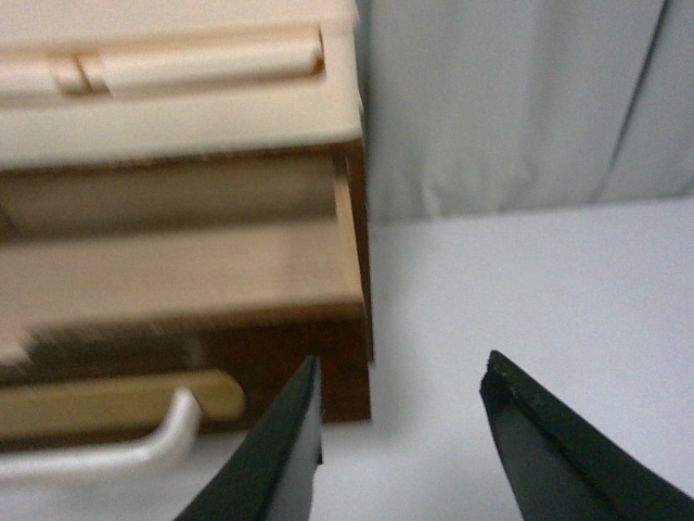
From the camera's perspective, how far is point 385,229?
1.942ft

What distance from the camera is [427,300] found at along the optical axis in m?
0.468

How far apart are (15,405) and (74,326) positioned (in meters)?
0.058

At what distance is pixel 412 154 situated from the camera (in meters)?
0.608

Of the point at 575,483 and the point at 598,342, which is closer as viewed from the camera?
the point at 575,483

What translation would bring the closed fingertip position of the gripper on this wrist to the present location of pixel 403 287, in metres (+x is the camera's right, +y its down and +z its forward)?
(0.056, 0.002, 0.388)

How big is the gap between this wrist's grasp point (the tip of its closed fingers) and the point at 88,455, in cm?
15.3

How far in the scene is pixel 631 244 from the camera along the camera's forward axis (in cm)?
52.9

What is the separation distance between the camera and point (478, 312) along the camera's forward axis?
447mm

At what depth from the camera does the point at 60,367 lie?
183 millimetres

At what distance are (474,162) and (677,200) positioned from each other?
294 mm

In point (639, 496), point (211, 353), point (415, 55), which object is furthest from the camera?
point (415, 55)

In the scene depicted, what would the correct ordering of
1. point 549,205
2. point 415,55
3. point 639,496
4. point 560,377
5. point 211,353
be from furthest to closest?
point 549,205, point 415,55, point 560,377, point 211,353, point 639,496

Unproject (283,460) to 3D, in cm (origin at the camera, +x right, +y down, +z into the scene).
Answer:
(-1.0, 3.1, 6.9)

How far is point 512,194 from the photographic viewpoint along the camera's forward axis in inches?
25.74

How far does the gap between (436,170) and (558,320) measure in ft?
0.940

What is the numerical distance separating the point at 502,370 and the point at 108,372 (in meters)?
0.169

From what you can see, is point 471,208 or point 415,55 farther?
point 471,208

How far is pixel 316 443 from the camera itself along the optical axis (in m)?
0.094

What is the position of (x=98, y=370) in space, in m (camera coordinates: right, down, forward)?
(-0.108, 0.045, 0.185)

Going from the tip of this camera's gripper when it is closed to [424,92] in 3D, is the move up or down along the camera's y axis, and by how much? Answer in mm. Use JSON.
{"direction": "up", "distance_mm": 243}

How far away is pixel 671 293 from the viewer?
1.495ft

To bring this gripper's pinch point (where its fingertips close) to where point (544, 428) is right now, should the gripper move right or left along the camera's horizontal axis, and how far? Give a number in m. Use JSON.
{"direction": "right", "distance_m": 0.026}

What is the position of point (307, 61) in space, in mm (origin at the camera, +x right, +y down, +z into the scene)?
(-24, -124, 261)

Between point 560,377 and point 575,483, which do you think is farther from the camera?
point 560,377

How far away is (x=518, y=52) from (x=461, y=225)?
222 mm

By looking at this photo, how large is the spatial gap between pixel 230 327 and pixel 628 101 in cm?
62.1
